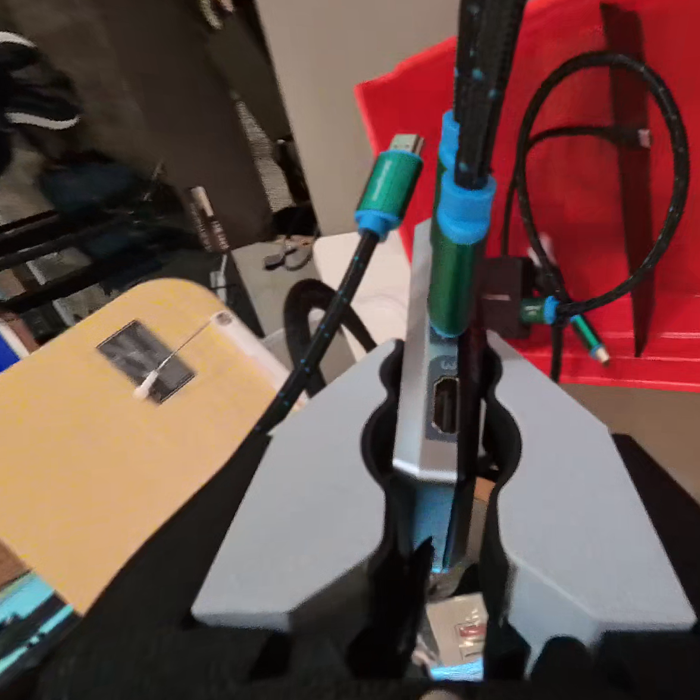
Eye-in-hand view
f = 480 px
- does the spot at pixel (552, 189) sit closer to the lens than the spot at pixel (550, 569) does
a) No b) Yes
- a) No
- Work out which of the spot at pixel (428, 188) and the spot at pixel (699, 365) is closer to the camera.
a) the spot at pixel (428, 188) b) the spot at pixel (699, 365)
- b) the spot at pixel (699, 365)
- Depth comparison between the spot at pixel (446, 75) and the spot at pixel (27, 372): which is farther?
a) the spot at pixel (27, 372) b) the spot at pixel (446, 75)
- a) the spot at pixel (27, 372)
- Please determine how far apart the spot at pixel (550, 569) and the spot at pixel (416, 402) are.
a) 0.044 m b) 0.091 m c) 0.022 m d) 0.011 m
- a) 0.044 m
- How far does the camera sit from the spot at pixel (416, 402)?
a) 0.099 m b) 0.187 m
- a) 0.099 m
